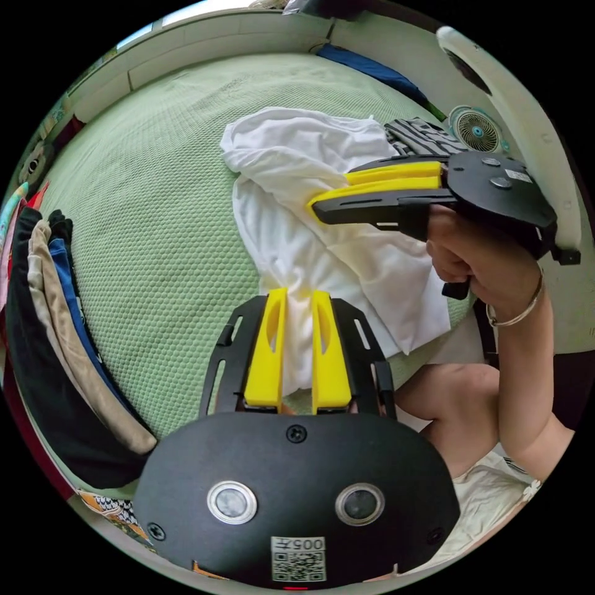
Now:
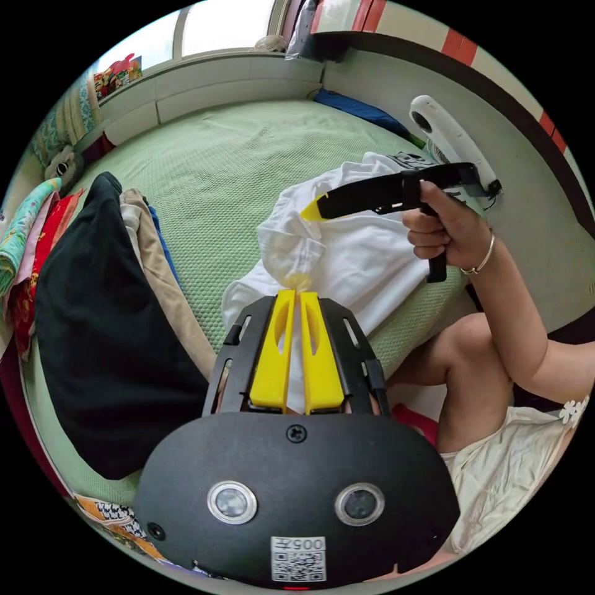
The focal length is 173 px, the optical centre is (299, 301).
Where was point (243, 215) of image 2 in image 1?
[150, 223]
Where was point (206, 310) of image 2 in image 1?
[119, 366]
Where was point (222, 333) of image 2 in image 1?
[139, 393]
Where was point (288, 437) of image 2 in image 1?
on the gripper
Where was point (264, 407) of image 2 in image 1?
on the gripper
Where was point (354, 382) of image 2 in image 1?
on the gripper
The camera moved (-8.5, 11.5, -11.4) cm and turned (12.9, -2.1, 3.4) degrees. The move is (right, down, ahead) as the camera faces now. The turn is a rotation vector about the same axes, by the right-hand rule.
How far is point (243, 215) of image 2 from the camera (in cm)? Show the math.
Same point in image 1: (150, 223)
Lens distortion: too large to triangulate
Depth by eye ~ 30.0 cm
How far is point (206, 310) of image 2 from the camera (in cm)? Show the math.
Same point in image 1: (119, 366)
Lens distortion: too large to triangulate
Depth by eye ~ 23.8 cm
